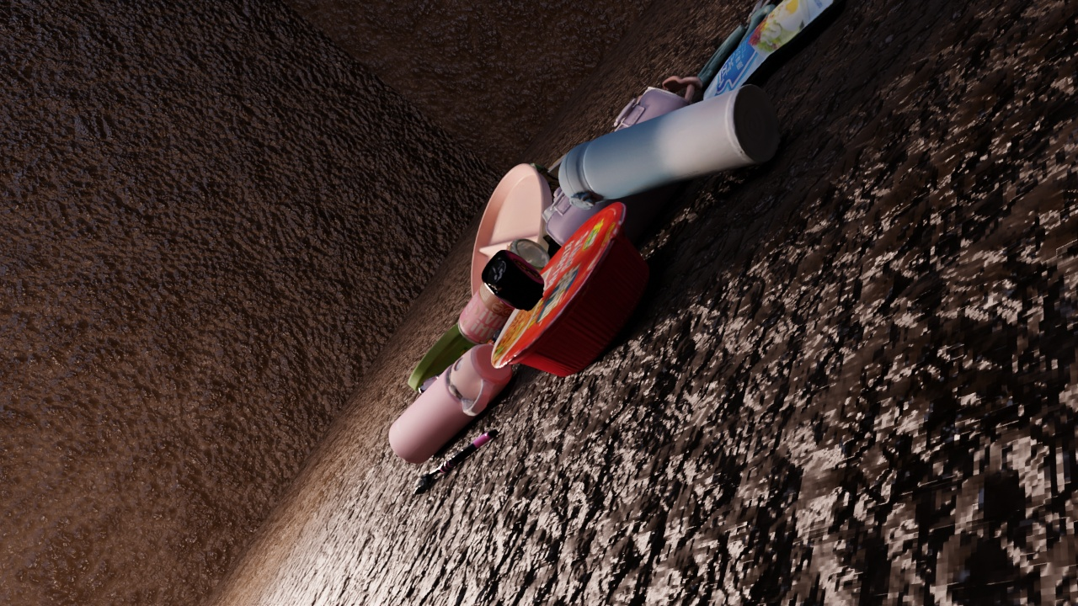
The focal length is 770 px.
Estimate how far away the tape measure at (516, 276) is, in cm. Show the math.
Edges: (488, 261), (539, 300)
Physical size across the line of sight ≈ 5.9 cm
Size in the image = √((539 - 488)² + (300 - 261)²) = 64 px
Distance from the camera = focal length × physical size / size in the image = 770 × 5.9 / 64 = 71.0 cm
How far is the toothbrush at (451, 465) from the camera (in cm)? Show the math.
Edges: (414, 491), (494, 428)
Physical size across the line of sight ≈ 11.2 cm
Size in the image = √((494 - 414)² + (491 - 428)²) = 102 px
Distance from the camera = focal length × physical size / size in the image = 770 × 11.2 / 102 = 84.5 cm
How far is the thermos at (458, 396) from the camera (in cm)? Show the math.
Edges: (404, 460), (510, 366)
Physical size across the line of sight ≈ 16.9 cm
Size in the image = √((510 - 404)² + (460 - 366)²) = 142 px
Distance from the camera = focal length × physical size / size in the image = 770 × 16.9 / 142 = 91.6 cm
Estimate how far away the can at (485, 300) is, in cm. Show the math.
Edges: (533, 240), (472, 342)
Physical size across the line of sight ≈ 14.6 cm
Size in the image = √((533 - 472)² + (342 - 240)²) = 119 px
Distance from the camera = focal length × physical size / size in the image = 770 × 14.6 / 119 = 94.5 cm
